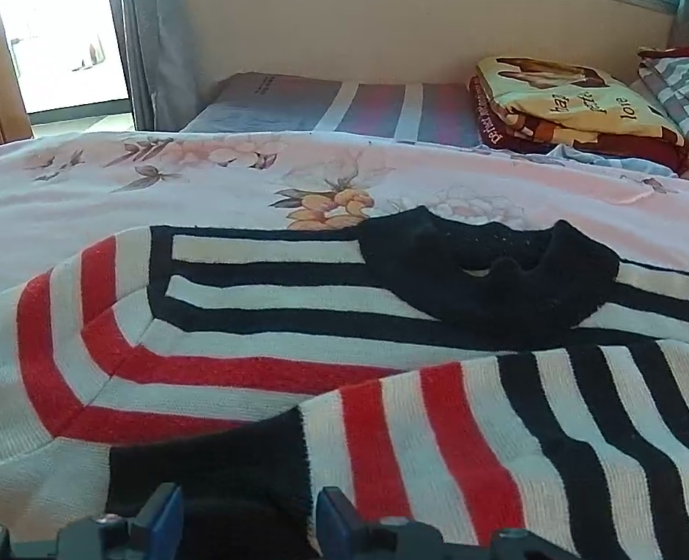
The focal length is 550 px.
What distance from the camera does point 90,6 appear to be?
2.841 meters

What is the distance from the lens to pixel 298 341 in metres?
0.255

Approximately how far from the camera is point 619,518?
163 millimetres

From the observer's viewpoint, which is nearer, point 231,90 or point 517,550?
point 517,550

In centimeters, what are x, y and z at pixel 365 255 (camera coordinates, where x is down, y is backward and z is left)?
(-1.4, -30.9, -1.2)

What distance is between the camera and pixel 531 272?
0.295 metres

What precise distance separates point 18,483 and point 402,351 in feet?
0.577

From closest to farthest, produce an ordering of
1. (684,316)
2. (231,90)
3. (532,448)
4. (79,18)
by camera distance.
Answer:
1. (532,448)
2. (684,316)
3. (231,90)
4. (79,18)

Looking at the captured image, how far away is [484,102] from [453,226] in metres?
1.178

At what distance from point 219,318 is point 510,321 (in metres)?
0.146

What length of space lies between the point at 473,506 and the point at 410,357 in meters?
0.092

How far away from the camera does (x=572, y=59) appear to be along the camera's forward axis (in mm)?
1622

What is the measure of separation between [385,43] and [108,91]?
7.148ft

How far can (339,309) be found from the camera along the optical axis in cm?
27.5

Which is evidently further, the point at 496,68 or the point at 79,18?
the point at 79,18

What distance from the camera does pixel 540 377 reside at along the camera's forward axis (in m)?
0.226

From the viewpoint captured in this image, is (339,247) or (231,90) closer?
(339,247)

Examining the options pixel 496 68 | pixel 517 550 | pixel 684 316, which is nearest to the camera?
pixel 517 550

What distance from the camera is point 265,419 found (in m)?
0.196

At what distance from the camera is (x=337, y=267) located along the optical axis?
11.93 inches

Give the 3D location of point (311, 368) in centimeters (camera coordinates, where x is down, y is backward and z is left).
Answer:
(3.9, -24.0, 1.4)

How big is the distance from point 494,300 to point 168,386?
166mm

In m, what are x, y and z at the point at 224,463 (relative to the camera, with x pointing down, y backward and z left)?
(0.064, -0.180, 0.041)
